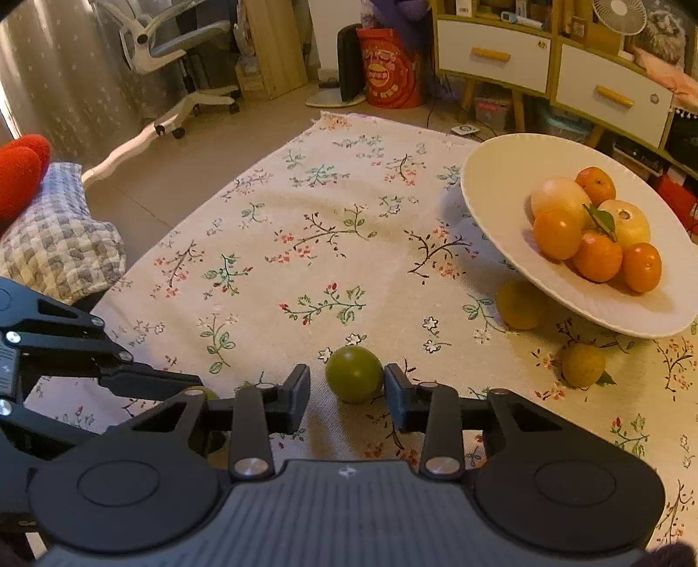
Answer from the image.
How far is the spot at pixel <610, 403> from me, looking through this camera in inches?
Roughly 5.3 in.

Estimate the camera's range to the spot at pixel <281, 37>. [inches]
Roughly 48.6 in.

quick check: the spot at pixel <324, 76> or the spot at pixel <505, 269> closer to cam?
The spot at pixel <505, 269>.

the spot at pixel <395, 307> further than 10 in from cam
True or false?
False.

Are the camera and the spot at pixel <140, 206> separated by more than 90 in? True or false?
False.

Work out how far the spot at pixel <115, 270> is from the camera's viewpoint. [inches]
Roughly 11.8 in.

